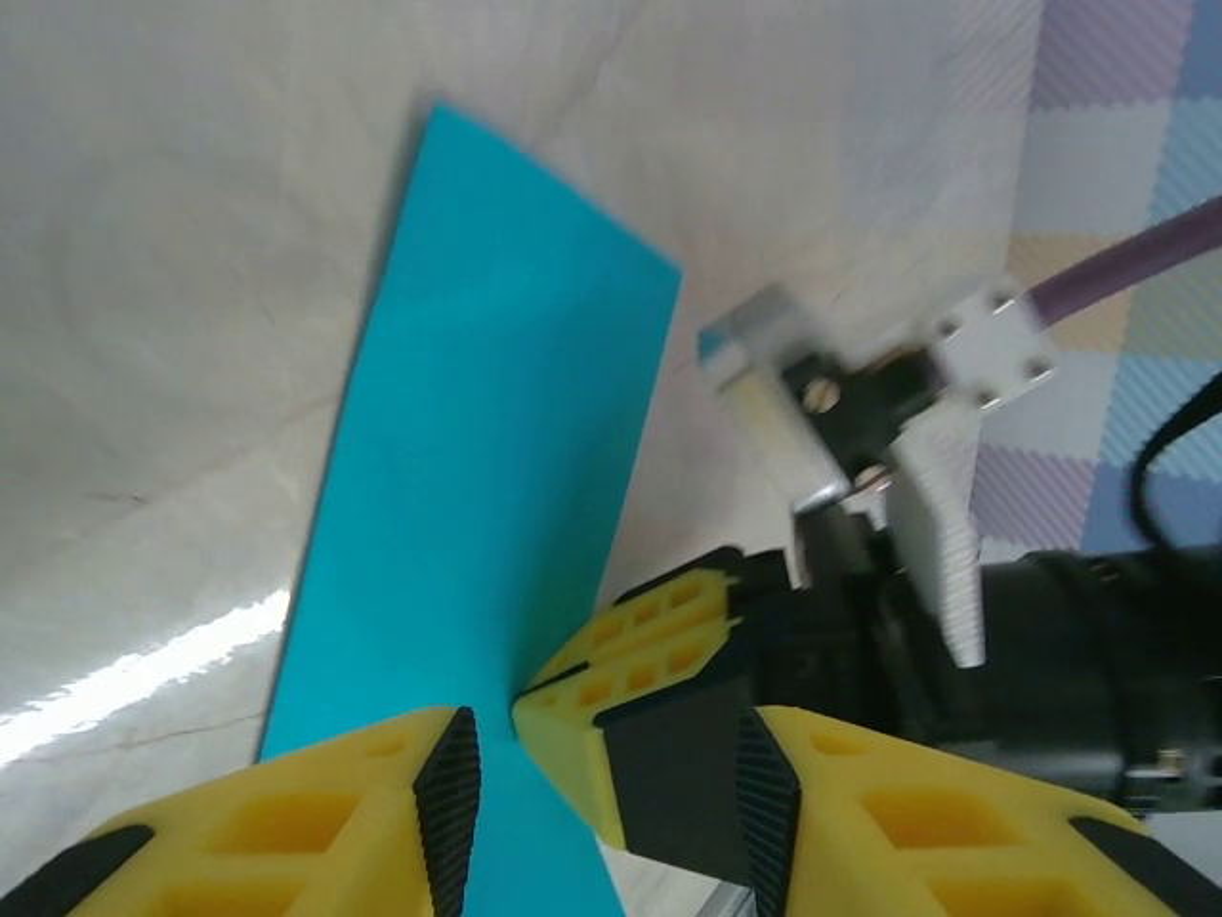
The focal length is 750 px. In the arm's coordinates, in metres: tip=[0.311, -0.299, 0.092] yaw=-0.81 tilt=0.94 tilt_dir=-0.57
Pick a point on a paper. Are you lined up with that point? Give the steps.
Paper: at (478, 440)
Where the gripper would land if lowered straight down: (285, 596)
Offset right in the picture ≈ 0.048 m
Offset up in the picture ≈ 0.020 m
Picture right, in the arm's axes = (cos(yaw), sin(yaw)) = (cos(-0.81), sin(-0.81)) = (0.689, -0.724)
Picture up, in the arm's axes = (-sin(yaw), cos(yaw)) = (0.724, 0.689)
Move = offset right × picture right + offset up × picture up = 0.048 × (0.689, -0.724) + 0.020 × (0.724, 0.689) = (0.048, -0.021) m
New position = tip + move = (0.311, -0.299) + (0.048, -0.021) = (0.359, -0.320) m
Length of the move = √(0.048² + (-0.021)²) = 0.052 m
Lined up (within 0.02 m)? 0.052 ≥ 0.02, so no
